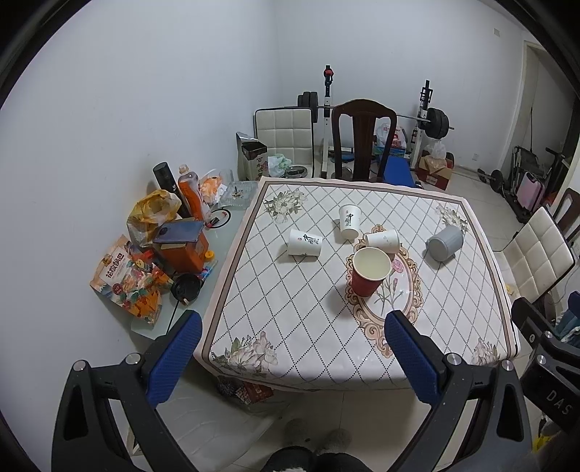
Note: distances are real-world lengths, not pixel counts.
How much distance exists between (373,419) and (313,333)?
826mm

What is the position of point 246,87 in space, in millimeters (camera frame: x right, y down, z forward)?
(-287, -1005, 1131)

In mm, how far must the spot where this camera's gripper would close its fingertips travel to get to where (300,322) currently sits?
387

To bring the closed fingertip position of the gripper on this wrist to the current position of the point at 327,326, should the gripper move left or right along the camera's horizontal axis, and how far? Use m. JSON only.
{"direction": "right", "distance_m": 0.082}

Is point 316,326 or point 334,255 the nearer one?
point 316,326

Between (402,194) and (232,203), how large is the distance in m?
0.647

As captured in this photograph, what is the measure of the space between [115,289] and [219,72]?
103.0cm

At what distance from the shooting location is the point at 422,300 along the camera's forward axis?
1.613 ft

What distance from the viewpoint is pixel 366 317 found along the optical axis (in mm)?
484

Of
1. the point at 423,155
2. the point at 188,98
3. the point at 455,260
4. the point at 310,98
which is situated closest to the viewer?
the point at 455,260

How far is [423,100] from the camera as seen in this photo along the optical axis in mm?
1522

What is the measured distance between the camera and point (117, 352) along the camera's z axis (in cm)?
44.3

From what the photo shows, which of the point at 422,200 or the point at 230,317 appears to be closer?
the point at 230,317

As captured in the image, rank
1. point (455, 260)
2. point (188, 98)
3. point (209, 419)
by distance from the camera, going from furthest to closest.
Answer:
point (188, 98), point (455, 260), point (209, 419)

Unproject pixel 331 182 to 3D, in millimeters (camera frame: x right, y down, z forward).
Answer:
(153, -246, 831)

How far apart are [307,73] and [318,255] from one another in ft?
6.800

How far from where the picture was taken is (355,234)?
2.023ft

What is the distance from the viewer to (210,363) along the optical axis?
0.452m

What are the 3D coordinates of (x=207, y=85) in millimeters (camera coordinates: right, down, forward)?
(-373, -706, 745)

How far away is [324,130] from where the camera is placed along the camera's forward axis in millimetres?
2145

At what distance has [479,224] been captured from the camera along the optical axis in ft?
2.106

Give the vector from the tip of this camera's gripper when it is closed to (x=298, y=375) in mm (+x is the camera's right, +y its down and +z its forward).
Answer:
(14, 239, 284)

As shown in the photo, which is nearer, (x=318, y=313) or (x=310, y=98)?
(x=318, y=313)

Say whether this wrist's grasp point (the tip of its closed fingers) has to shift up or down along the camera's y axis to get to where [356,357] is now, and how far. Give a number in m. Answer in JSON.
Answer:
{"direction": "down", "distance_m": 0.205}

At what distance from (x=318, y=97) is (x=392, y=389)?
235.8cm

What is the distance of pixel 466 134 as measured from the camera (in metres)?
1.793

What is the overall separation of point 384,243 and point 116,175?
0.746m
